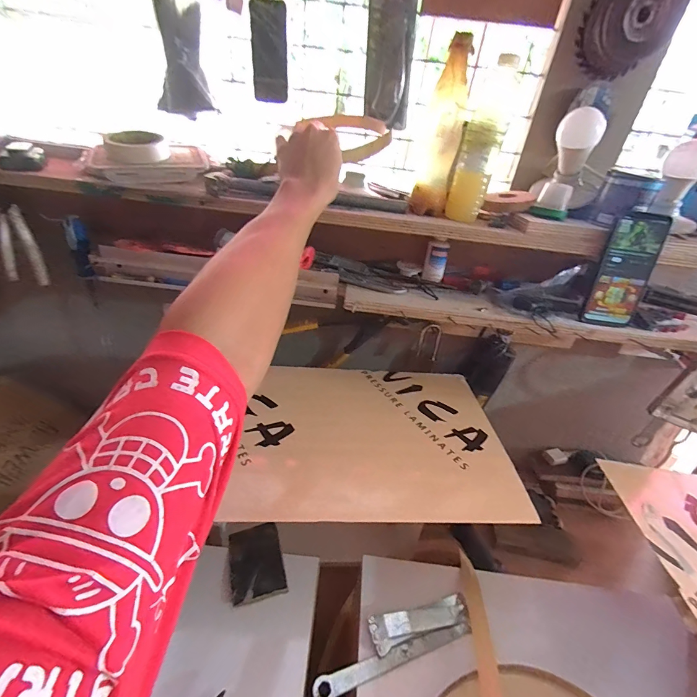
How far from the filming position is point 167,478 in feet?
0.594

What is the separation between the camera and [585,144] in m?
0.513

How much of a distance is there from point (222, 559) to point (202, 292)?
1.401 ft

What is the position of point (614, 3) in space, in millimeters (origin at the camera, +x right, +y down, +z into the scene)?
(360, -466, 474)

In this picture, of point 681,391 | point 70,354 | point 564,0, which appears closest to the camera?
point 564,0

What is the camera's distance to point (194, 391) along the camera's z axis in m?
0.210

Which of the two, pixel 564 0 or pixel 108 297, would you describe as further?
pixel 108 297

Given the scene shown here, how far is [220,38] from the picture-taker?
57.4 centimetres

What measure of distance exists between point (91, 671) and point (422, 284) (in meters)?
0.561

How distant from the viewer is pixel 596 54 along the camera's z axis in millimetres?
527

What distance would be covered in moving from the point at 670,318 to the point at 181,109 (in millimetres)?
881

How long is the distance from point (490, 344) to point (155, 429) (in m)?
0.638

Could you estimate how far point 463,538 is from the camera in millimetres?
709

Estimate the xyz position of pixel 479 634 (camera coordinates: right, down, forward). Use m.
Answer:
(0.158, 0.345, 0.428)

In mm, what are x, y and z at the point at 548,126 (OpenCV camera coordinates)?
(345, -383, 607)

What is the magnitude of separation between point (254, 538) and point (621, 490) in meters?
0.529

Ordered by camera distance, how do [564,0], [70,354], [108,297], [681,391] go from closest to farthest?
[564,0], [681,391], [108,297], [70,354]

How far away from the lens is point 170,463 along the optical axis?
185 millimetres

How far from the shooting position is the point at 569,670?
0.463 meters

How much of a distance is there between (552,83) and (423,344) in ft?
1.588

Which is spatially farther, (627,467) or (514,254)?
(514,254)

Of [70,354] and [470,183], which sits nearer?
[470,183]

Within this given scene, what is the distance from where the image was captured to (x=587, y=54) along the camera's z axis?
1.746 feet
